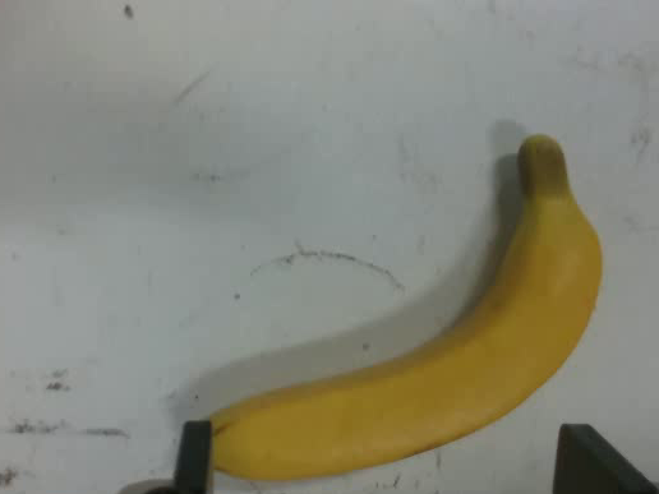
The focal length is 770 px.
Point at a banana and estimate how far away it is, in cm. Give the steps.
Location: (443, 377)
Edge pixels: (287, 479), (585, 217)
Size in pixels = sqrt((585 - 287)^2 + (479 - 217)^2) = 397 px
Physical size: about 16.0 cm
Depth = focal length * physical size / size in pixels = 770 * 16.0 / 397 = 31.0 cm
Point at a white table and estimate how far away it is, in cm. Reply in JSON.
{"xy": [97, 192], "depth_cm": 32.5}
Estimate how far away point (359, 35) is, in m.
0.330
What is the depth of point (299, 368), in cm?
33.9
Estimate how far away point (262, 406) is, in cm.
30.7
